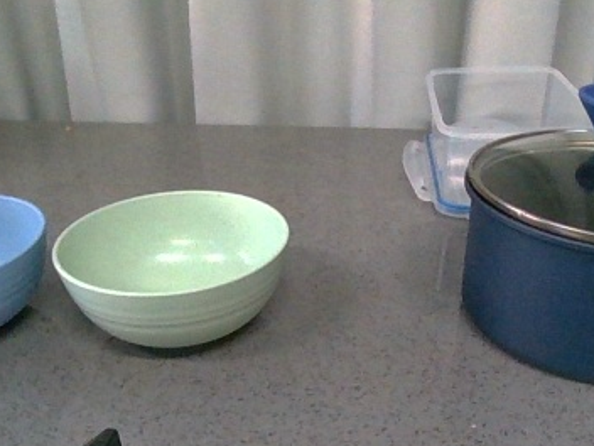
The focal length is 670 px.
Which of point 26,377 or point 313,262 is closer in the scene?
point 26,377

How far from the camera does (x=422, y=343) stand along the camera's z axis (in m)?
0.39

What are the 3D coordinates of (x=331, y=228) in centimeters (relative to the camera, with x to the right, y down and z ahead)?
(2.8, 0.5, 53.7)

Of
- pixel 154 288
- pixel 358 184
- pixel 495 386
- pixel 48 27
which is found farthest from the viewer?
pixel 48 27

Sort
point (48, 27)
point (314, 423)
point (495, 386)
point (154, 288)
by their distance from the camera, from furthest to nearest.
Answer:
point (48, 27), point (154, 288), point (495, 386), point (314, 423)

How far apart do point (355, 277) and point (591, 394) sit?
17.6cm

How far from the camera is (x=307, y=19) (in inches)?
30.12

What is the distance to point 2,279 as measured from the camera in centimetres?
37.7

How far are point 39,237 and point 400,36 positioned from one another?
46.6 cm

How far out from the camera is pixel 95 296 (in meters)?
0.35

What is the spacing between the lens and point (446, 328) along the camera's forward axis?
0.40m

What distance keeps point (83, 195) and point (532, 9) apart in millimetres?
477

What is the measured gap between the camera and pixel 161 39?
791 mm

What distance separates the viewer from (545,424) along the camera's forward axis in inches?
12.68

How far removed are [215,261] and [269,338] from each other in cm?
8.2

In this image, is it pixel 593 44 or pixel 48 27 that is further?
pixel 48 27

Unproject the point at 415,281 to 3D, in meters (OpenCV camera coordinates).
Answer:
(0.082, 0.040, 0.459)

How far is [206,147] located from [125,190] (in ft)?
0.43

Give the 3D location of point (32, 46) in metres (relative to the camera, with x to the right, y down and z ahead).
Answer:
(-0.305, -0.202, 0.817)

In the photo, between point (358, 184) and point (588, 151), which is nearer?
point (588, 151)

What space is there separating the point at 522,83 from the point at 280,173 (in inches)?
11.16

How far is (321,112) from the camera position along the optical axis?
801 mm

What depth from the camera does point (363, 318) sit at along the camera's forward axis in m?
0.41
